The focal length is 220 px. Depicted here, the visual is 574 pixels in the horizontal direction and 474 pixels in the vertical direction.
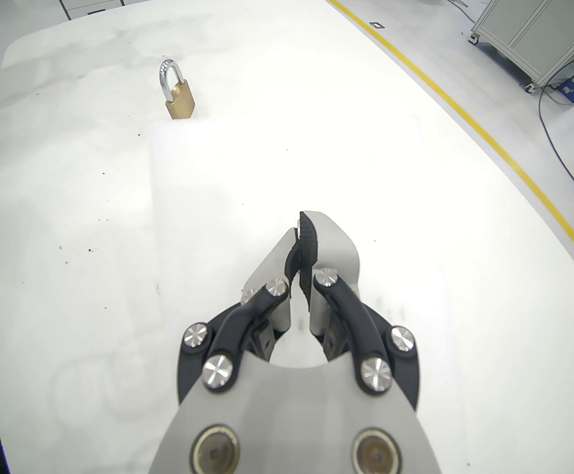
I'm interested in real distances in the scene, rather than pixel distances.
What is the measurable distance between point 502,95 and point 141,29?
2.737 m

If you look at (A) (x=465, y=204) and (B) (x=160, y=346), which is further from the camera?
(A) (x=465, y=204)

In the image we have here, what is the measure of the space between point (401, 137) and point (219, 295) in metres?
0.289

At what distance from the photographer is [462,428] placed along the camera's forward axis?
0.158 meters

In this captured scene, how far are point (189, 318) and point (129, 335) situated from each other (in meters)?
0.050

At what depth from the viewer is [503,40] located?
195.8 cm

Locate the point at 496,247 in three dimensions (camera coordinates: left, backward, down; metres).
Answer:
(-0.225, -0.230, 0.022)

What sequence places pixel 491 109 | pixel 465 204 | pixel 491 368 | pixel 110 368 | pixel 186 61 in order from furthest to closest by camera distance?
1. pixel 491 109
2. pixel 186 61
3. pixel 465 204
4. pixel 491 368
5. pixel 110 368

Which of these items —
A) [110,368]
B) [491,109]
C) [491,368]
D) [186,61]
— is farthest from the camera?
[491,109]

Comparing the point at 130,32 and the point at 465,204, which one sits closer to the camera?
the point at 465,204

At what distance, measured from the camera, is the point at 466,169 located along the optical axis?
27.3cm

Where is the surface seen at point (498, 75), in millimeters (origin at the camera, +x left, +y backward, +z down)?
(-2051, -1962, -1530)

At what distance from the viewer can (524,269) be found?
0.732 feet

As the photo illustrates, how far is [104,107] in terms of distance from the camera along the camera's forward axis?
0.251 metres

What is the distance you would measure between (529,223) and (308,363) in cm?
31.4

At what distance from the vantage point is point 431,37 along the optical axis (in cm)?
208.7

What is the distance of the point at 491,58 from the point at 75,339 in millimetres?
3582

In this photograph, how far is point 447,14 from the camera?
8.211 feet

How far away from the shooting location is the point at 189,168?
22.8cm

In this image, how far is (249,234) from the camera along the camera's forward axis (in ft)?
0.670

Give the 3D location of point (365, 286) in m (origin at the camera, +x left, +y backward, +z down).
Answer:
(-0.067, -0.196, 0.053)

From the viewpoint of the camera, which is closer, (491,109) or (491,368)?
(491,368)

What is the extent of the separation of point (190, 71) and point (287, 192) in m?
0.243
